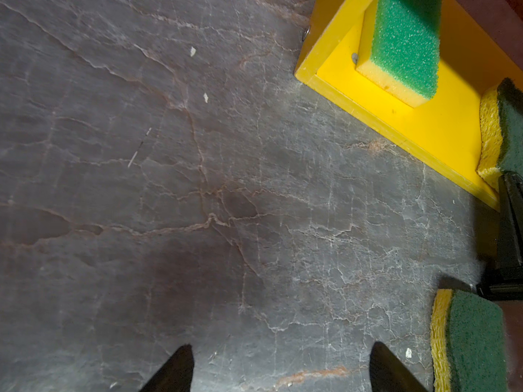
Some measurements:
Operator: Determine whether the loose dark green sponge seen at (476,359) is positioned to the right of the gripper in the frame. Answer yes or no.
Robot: Yes
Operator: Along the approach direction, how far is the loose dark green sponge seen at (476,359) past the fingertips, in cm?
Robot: Around 6.4cm to go.
